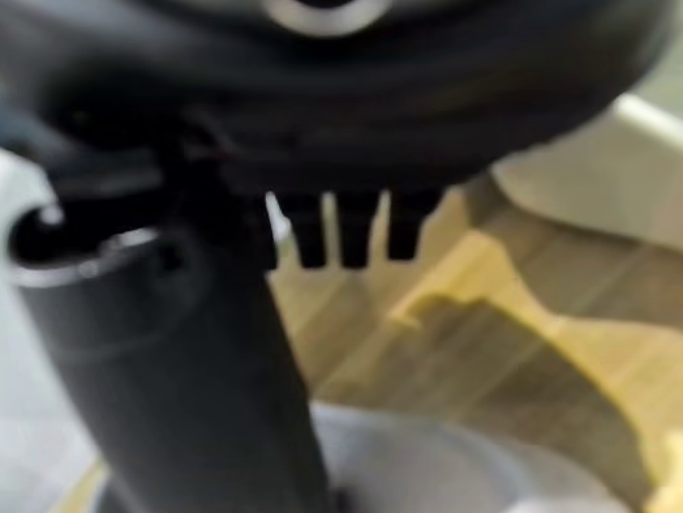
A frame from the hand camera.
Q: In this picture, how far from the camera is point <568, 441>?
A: Close to 4.3 inches.
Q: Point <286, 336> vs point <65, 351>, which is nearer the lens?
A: Point <65, 351>, it seems.
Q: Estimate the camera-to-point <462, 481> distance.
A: It's about 3.5 inches away.
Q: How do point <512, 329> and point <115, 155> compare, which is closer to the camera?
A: Going with point <115, 155>.
